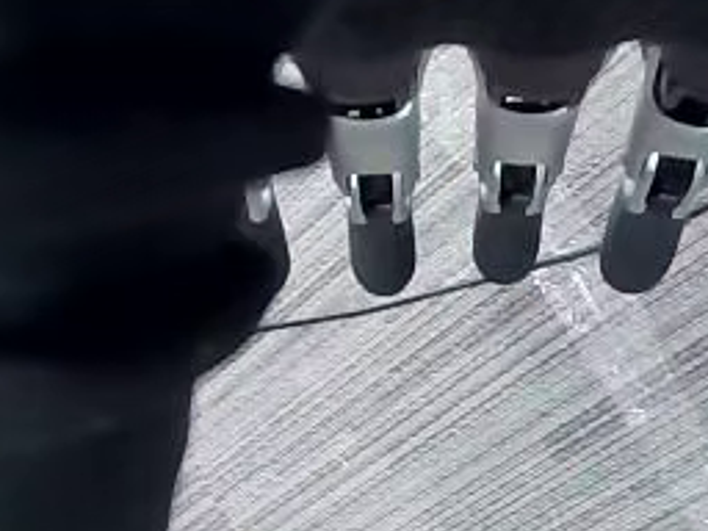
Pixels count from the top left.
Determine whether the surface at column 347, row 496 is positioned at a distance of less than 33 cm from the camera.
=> No
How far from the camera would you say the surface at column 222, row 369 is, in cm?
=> 78 cm
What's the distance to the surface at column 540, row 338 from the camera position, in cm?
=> 63 cm
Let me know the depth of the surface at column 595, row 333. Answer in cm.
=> 61 cm
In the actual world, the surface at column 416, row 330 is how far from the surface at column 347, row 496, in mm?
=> 153 mm
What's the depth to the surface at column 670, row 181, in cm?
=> 15 cm
